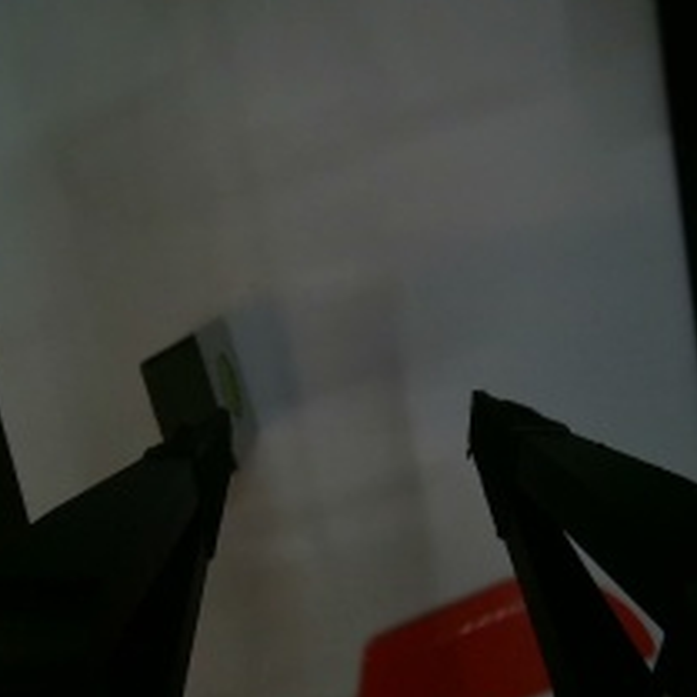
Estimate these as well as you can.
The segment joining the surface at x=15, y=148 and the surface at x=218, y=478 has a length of 14 cm.
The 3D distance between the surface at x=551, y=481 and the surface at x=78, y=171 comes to 18 cm.
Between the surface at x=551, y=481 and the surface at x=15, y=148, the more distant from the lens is the surface at x=15, y=148.
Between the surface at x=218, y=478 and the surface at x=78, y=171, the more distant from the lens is the surface at x=78, y=171.
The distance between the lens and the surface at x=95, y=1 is 18 cm.
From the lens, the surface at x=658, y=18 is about 19 cm away.
